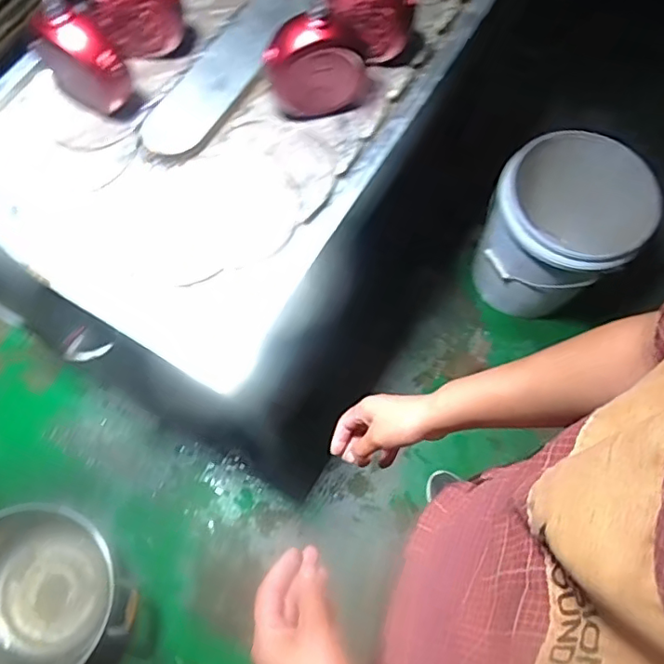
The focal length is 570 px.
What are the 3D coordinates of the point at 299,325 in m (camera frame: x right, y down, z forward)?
(-0.078, -0.016, 1.372)

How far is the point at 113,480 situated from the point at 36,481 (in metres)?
0.20

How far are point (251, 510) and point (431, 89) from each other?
935 mm

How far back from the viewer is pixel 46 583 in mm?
1147

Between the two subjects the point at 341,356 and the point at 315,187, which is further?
the point at 341,356

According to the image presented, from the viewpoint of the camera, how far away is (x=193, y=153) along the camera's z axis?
2.603 feet

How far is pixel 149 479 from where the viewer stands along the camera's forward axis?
50.30 inches

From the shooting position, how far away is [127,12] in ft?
2.54

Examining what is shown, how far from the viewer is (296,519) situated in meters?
1.28

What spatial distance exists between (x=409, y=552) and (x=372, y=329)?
2.927 ft

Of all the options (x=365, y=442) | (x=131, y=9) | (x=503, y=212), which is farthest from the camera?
(x=503, y=212)

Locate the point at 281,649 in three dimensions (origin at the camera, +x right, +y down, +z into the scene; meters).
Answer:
(-0.036, 0.225, 0.397)

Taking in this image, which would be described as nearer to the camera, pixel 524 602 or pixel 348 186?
pixel 524 602

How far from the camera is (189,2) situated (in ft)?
2.89

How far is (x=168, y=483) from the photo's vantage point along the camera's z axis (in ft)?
4.20

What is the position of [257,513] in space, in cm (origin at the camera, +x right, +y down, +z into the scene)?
(-17.0, 41.3, 127.5)

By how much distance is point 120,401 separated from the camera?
4.380 ft

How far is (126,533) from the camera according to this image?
1243 mm

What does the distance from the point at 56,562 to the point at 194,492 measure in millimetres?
312

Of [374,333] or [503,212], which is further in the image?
[374,333]

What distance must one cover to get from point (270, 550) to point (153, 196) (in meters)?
0.82

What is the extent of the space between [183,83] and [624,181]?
3.007 feet

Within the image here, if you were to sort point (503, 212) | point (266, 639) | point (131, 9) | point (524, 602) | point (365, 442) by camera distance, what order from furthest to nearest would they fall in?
point (503, 212) → point (131, 9) → point (365, 442) → point (266, 639) → point (524, 602)
